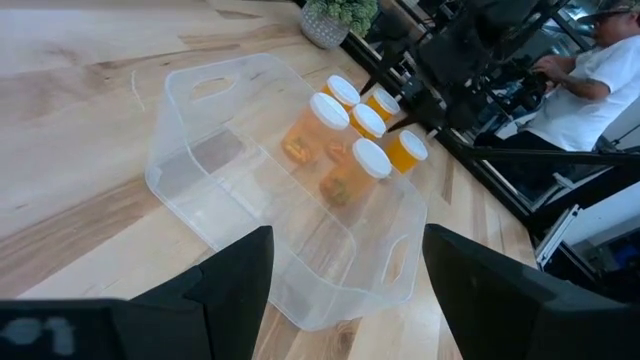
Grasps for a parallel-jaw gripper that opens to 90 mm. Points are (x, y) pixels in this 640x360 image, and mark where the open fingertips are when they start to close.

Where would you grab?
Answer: [[217, 264], [264, 235]]

